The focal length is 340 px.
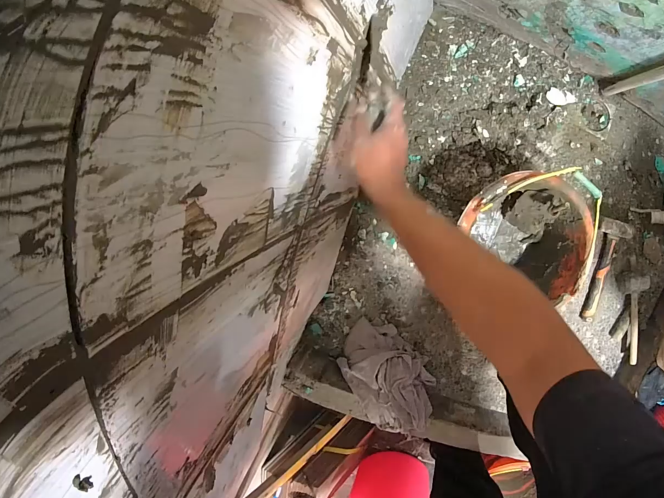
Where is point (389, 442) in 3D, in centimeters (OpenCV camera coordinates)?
(16.9, 66.3, 101.4)

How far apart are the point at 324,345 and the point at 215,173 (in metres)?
0.76

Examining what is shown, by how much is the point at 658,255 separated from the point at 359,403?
90.3cm

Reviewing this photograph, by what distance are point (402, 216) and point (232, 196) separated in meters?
0.17

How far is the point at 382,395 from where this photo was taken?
75.3cm

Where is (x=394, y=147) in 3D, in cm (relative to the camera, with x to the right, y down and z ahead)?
(6.6, -11.3, 35.7)

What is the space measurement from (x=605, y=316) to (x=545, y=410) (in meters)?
0.74

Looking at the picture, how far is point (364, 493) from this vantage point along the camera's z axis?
88.1cm

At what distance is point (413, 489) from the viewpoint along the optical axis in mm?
858

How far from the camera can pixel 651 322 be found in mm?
613

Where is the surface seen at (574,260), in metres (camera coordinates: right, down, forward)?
(0.477, 0.016, 0.544)

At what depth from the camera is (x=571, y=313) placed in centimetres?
70.2

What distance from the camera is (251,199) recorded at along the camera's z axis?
0.963 feet

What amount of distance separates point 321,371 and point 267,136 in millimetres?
675

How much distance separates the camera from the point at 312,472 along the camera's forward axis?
0.90 m

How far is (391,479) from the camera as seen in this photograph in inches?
35.60

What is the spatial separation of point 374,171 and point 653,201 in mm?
801

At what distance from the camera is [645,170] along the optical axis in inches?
21.95
